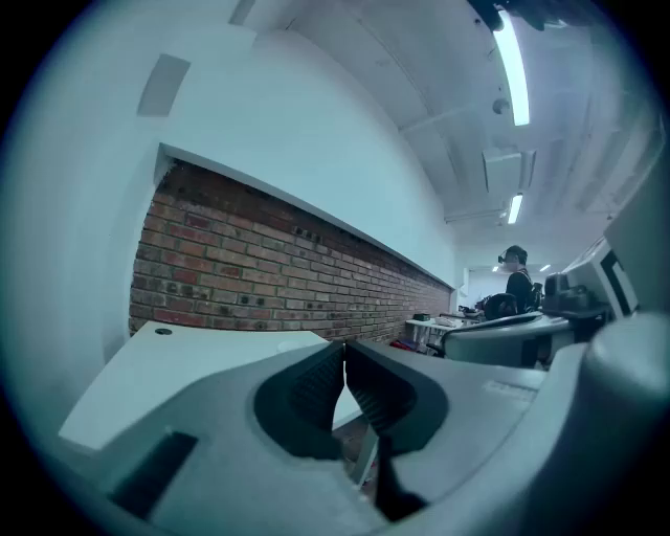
Prompt: Can you tell how far the spot at column 233, row 281 is from the camera?
Response: 0.65 m.

Prompt: The spot at column 433, row 242 or the spot at column 417, row 187: which one is nearer the camera?
Response: The spot at column 417, row 187.

Prompt: The spot at column 456, row 241 — depth?
Response: 3.98 m.

Prompt: Which is further into the scene, the spot at column 481, row 271 or the spot at column 222, row 263?
Response: The spot at column 481, row 271.

Prompt: How much distance separates the camera from the spot at column 445, row 296?
Response: 3.60 m.

Prompt: Judging from the image, how far is the spot at column 433, row 242 from the spot at column 456, row 241?
Response: 2.59 m.

